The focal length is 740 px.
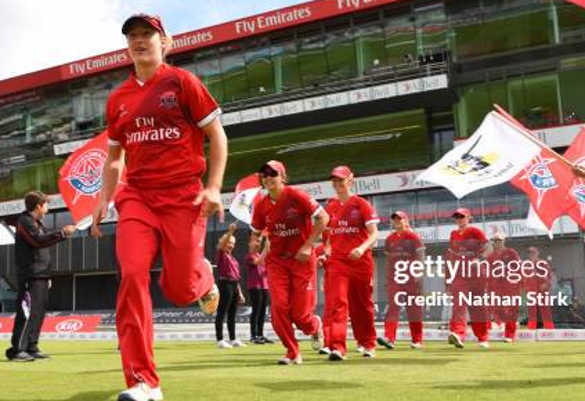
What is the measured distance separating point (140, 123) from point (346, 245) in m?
4.84

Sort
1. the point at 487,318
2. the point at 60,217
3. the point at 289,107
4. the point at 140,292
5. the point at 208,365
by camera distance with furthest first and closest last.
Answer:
the point at 60,217, the point at 289,107, the point at 487,318, the point at 208,365, the point at 140,292

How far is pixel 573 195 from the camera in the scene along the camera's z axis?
15.9 metres

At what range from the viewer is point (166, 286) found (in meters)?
4.81

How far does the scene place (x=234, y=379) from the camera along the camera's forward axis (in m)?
6.15

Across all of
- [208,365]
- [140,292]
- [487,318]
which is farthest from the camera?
[487,318]

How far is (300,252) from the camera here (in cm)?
798

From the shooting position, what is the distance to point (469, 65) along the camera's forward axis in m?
38.4

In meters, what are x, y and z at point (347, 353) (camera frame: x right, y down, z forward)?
(0.76, 2.09, 10.15)

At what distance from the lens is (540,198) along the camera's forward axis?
53.7 feet

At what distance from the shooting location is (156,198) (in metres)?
4.79

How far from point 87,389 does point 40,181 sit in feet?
171

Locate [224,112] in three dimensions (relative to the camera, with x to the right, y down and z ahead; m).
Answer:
(-4.18, -5.42, 45.54)

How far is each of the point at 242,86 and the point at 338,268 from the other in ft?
124

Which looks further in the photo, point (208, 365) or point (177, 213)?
point (208, 365)

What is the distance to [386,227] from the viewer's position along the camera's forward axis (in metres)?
34.0

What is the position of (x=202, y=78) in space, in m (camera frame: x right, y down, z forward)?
(-5.75, -7.83, 47.22)

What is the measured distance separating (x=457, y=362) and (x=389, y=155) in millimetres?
34085

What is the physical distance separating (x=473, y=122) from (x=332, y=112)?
26.5 feet

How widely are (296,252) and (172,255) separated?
3.54 metres

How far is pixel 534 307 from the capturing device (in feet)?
52.2

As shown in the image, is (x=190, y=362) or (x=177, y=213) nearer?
(x=177, y=213)

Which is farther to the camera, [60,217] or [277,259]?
[60,217]
